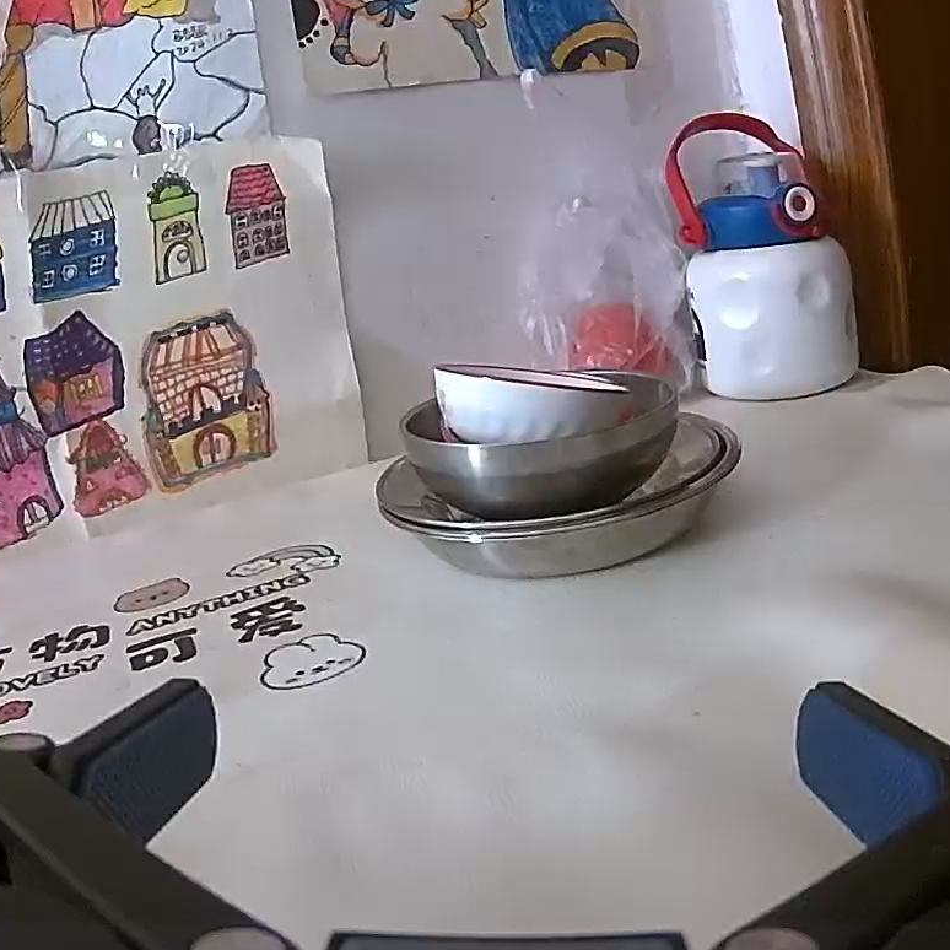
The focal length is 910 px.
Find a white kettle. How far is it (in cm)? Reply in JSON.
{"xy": [765, 278], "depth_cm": 54.3}
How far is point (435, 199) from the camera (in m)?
0.585
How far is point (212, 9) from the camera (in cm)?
49.8
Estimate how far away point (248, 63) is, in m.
0.515
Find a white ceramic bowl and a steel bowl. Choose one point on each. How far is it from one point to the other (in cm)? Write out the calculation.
White ceramic bowl: at (485, 399), depth ~ 37.8 cm
Steel bowl: at (573, 471), depth ~ 36.5 cm
Difference in the image plane ~ 4.7 cm
Depth difference = 37.8 - 36.5 = 1.3 cm
Straight-line distance = sqrt(difference in the image plane**2 + depth difference**2) = sqrt(4.7**2 + 1.3**2) = 4.9 cm
